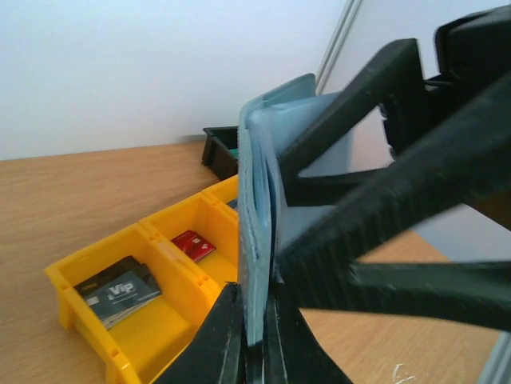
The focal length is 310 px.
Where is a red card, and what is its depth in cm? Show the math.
Location: (193, 244)
Opposite edges: (181, 233), (206, 255)
Size in pixels = sqrt((206 - 181)**2 + (255 - 233)**2) = 33 px
True size ~ 5.5 cm
Distance from the camera = focal length * true size / size in pixels = 310 * 5.5 / 33 = 51.7 cm
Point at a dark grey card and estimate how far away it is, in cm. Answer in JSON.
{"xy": [120, 290], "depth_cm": 37.4}
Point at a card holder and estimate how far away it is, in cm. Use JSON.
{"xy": [259, 208], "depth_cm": 8.2}
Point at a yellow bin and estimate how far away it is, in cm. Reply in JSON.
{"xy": [89, 321], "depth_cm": 29.7}
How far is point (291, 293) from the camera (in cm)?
7.6
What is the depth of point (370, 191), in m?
0.066
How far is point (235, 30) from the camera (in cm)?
65.5
